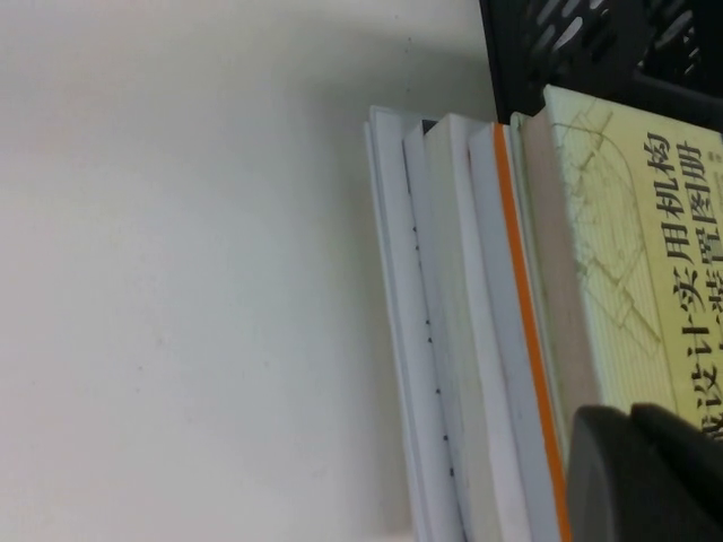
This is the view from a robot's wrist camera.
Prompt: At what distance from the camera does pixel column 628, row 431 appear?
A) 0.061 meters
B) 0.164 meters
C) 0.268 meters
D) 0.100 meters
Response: D)

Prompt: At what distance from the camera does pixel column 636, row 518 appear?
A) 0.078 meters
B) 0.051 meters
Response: A)

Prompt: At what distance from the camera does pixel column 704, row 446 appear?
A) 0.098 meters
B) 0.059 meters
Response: A)

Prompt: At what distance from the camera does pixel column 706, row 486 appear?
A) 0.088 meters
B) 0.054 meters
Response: A)

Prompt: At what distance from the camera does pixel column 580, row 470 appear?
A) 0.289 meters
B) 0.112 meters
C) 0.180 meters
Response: B)

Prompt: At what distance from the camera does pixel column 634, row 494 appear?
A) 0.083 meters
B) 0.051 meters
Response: A)

